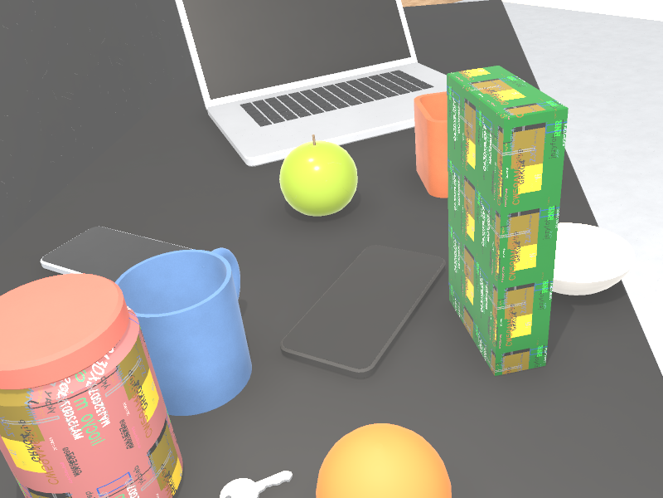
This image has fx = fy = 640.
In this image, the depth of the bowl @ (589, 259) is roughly fifty-two centimetres.
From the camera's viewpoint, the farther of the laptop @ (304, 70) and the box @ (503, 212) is the laptop.
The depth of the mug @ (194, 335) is forty centimetres.
